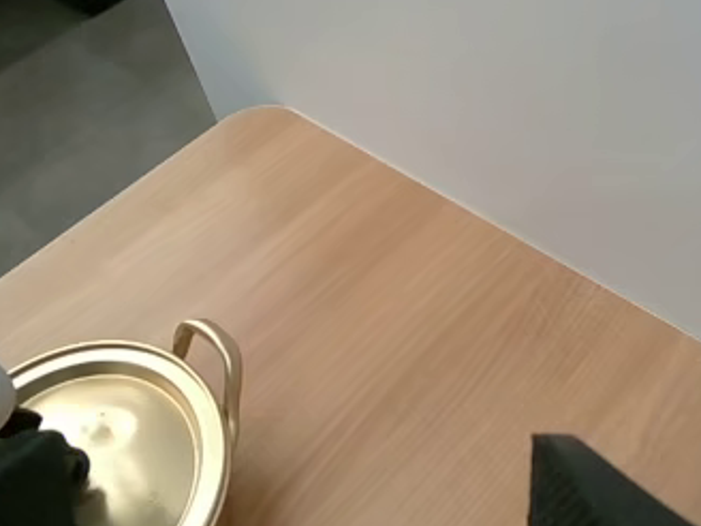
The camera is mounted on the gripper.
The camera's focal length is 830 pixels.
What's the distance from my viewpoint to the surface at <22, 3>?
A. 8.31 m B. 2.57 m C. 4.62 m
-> B
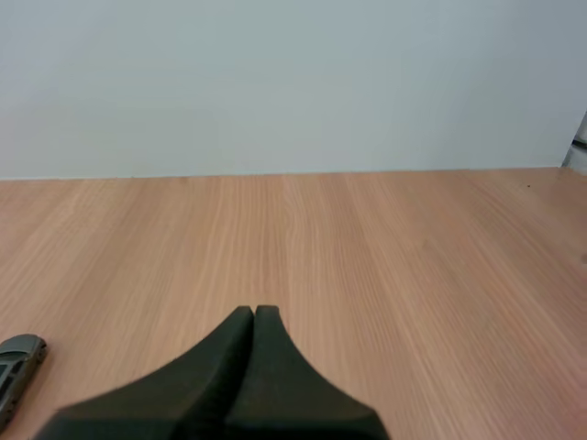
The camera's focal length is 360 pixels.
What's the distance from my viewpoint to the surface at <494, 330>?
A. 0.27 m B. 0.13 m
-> A
